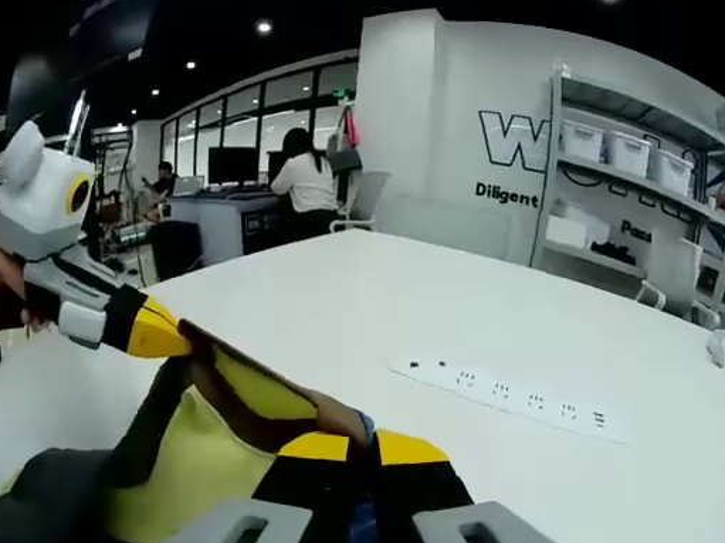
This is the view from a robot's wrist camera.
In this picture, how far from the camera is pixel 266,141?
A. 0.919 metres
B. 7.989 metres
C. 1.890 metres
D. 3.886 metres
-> D
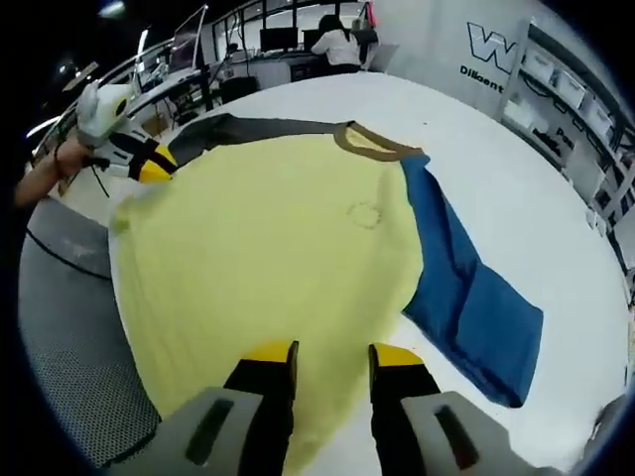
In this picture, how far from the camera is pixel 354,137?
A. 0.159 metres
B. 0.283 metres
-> B
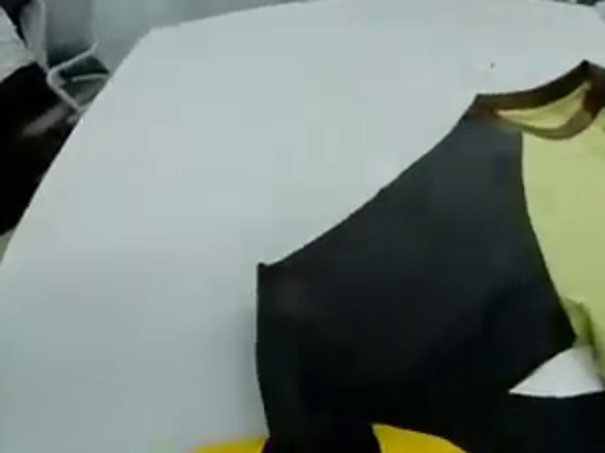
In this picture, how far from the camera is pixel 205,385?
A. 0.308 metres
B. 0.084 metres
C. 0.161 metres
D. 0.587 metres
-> C
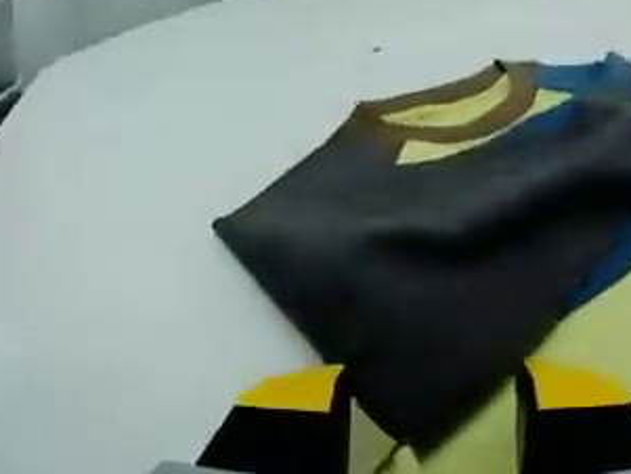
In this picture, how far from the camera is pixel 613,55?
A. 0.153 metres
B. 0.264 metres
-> B
